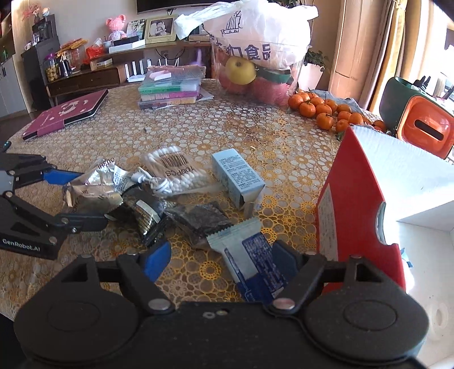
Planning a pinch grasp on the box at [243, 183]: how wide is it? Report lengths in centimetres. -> 3.6 centimetres.
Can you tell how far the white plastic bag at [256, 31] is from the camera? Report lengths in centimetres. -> 28.9 centimetres.
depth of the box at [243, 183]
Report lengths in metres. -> 0.213 metres.
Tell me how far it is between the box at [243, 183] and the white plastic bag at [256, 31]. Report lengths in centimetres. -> 29.0 centimetres.
